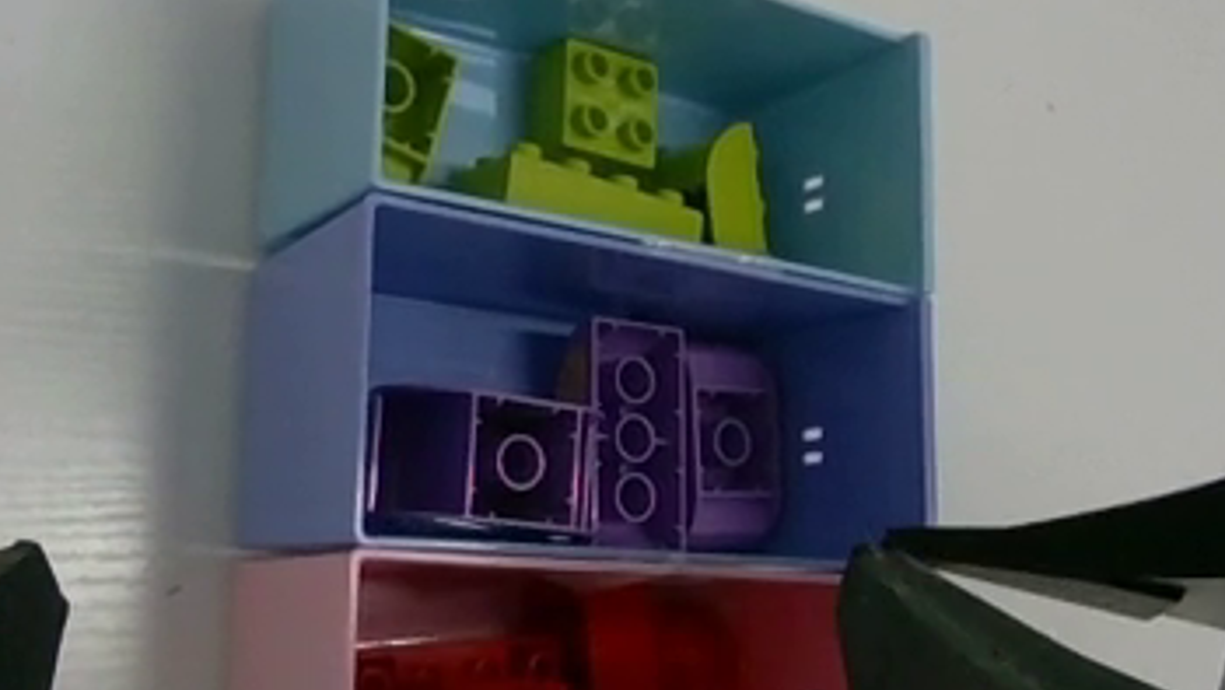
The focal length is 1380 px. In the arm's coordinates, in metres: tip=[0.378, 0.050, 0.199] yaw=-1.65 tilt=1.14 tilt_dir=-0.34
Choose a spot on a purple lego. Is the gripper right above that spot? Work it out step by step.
Purple lego: pixel (456, 460)
Spot straight below the gripper: (65, 641)
Offset right in the image ≈ 0.079 m
Offset up in the image ≈ 0.041 m
Image right, in the arm's axes = (cos(yaw), sin(yaw)) = (cos(-1.65), sin(-1.65)) = (-0.079, -0.997)
Image up, in the arm's axes = (-sin(yaw), cos(yaw)) = (0.997, -0.079)
Move = offset right × image right + offset up × image up = 0.079 × (-0.079, -0.997) + 0.041 × (0.997, -0.079) = (0.035, -0.082) m
Target = tip + move = (0.378, 0.050) + (0.035, -0.082) = (0.413, -0.032) m
Distance to move = √(0.035² + (-0.082)²) = 0.089 m
Lined up (within 0.02 m)? 0.089 ≥ 0.02, so no
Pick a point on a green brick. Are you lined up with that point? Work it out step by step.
Green brick: pixel (596, 96)
Spot straight below the gripper: (65, 641)
Offset right in the image ≈ 0.131 m
Offset up in the image ≈ 0.150 m
Image right, in the arm's axes = (cos(yaw), sin(yaw)) = (cos(-1.65), sin(-1.65)) = (-0.079, -0.997)
Image up, in the arm's axes = (-sin(yaw), cos(yaw)) = (0.997, -0.079)
Move = offset right × image right + offset up × image up = 0.131 × (-0.079, -0.997) + 0.150 × (0.997, -0.079) = (0.139, -0.142) m
Target = tip + move = (0.378, 0.050) + (0.139, -0.142) = (0.517, -0.092) m
Distance to move = √(0.139² + (-0.142)²) = 0.199 m
Lined up (within 0.02 m)? 0.199 ≥ 0.02, so no
